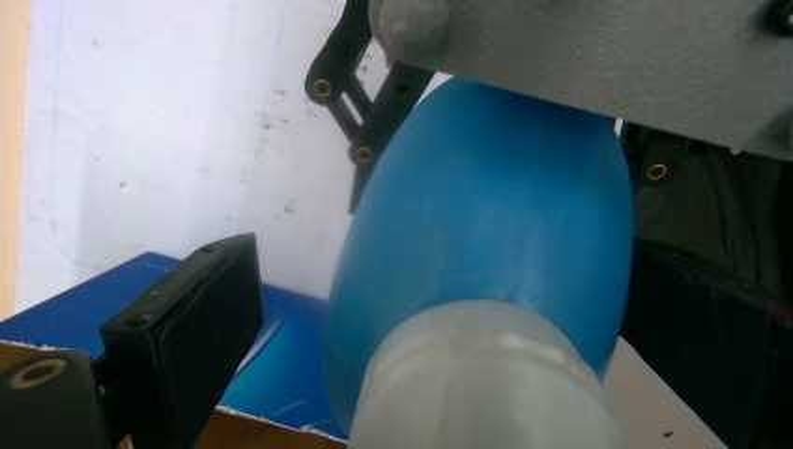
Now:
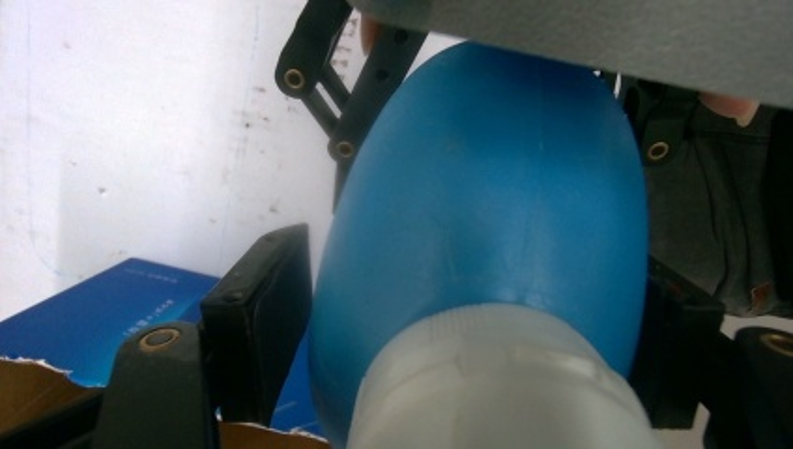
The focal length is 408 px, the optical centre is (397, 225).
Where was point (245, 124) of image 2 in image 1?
[265, 125]
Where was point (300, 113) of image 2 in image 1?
[319, 116]
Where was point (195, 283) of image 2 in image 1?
hidden
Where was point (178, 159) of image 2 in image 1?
[198, 157]
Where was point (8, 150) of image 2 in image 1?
[34, 143]
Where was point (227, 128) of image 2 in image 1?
[247, 128]
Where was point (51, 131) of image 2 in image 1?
[76, 126]
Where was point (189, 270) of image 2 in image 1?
hidden
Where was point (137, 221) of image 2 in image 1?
[155, 216]
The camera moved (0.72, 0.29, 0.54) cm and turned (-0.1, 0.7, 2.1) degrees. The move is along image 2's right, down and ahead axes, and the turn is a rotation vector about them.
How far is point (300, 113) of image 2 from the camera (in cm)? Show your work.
In image 1: (319, 116)
Lens distortion: small
Corrected for the turn = (319, 116) rotated by (0.1, -0.7, -2.1) degrees = (310, 118)
Parallax in x = 310 - 300 = 10 px
Pixels from centre = 310 - 397 = -87 px
Depth = (focal length × move right - pixels from centre × move ahead) / parallax = (408 × 0.72 - (-87) × 0.54) / 10 = (293.76 - (-46.98)) / 10 = 340.74 / 10 = 34.1 cm
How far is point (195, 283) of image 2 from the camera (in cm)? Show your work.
In image 1: hidden, so can't triangulate
Depth by eye ≈ 36.3 cm
